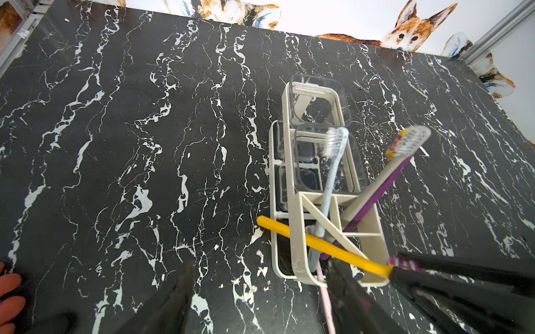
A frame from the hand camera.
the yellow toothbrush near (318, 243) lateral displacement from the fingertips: Right by 49 mm.
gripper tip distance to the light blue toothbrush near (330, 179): 102 mm.
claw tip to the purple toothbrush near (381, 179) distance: 135 mm.
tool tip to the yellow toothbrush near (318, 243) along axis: 53 mm.
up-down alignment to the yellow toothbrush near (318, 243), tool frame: Down by 43 mm.
